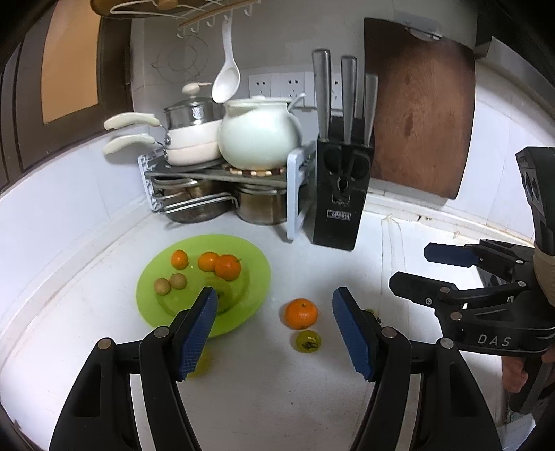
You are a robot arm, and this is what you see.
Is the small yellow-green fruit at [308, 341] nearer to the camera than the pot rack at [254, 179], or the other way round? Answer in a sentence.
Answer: The closer one is the small yellow-green fruit.
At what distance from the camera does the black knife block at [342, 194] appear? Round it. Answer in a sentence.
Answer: That's 34 cm.
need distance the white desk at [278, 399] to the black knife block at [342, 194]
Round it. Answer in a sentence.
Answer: The distance is about 31 cm.
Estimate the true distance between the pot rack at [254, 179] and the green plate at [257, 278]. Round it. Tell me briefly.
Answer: Best guess: 16 cm.
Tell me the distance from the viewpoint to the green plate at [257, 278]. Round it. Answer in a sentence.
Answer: I'd estimate 32 cm.
